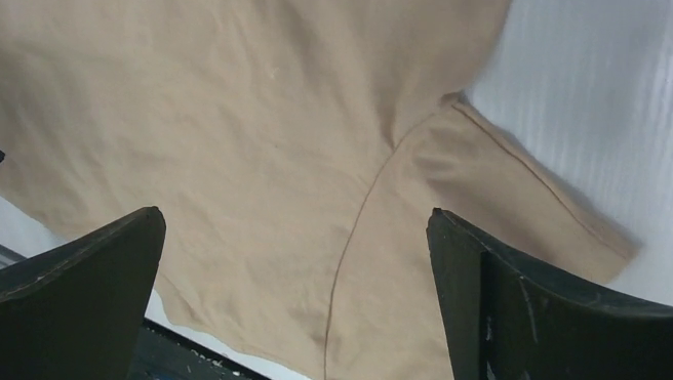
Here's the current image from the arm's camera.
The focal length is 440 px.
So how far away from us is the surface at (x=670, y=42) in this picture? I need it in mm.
Maybe 157 millimetres.
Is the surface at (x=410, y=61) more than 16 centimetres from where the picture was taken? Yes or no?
Yes
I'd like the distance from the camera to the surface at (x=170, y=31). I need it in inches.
I'd say 10.5 inches.
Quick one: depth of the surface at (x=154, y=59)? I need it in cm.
I'd say 28.2 centimetres.
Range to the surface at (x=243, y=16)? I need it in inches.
Somewhere near 9.3 inches.
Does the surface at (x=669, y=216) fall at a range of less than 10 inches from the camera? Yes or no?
Yes
